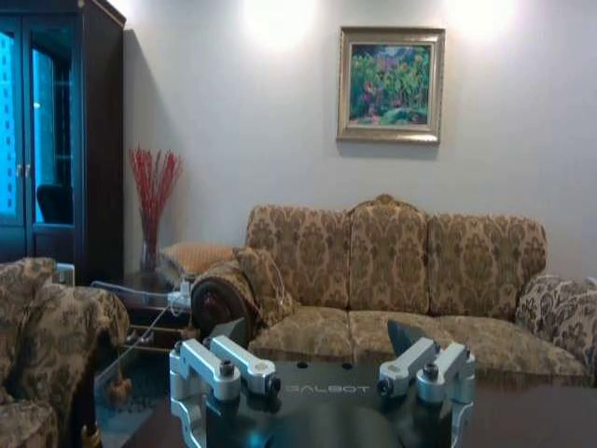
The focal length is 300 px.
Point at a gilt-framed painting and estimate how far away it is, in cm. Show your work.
Position in the image: (390, 65)
Edges: (338, 82), (441, 86)
Size in pixels = sqrt((441 - 338)**2 + (86 - 82)**2) = 103 px
Actual size ~ 77.8 cm
Depth = focal length * actual size / size in pixels = 300 * 77.8 / 103 = 226.6 cm
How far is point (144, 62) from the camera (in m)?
2.543
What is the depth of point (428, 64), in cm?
230.0
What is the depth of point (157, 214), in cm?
238.4
